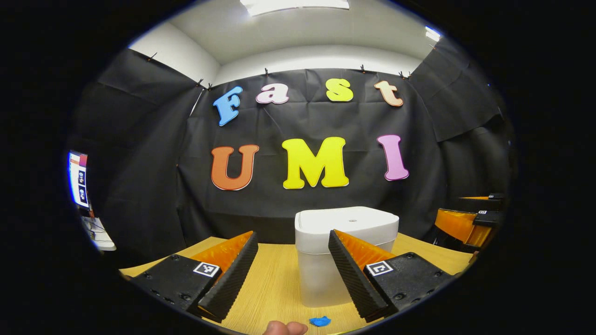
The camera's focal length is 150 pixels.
Depth of the surface at column 254, row 111 from the viewer? -> Around 83.2 cm.
Between the surface at column 264, row 210 and the surface at column 310, row 137, what's the distance? -> Around 49.4 cm.
Can you tell how far the surface at column 314, row 106 is from the camera? -> Around 80.6 cm.
Tell me how far into the scene the surface at column 265, row 136 sits, measured from the camera. -> Around 79.4 cm.
The surface at column 213, row 137 is how far from the camera? -> Around 81.6 cm.
Quick one: depth of the surface at column 264, row 210? -> Around 71.4 cm.
How far is the surface at column 254, row 111 located from the surface at column 183, row 242? -> Around 105.8 cm.
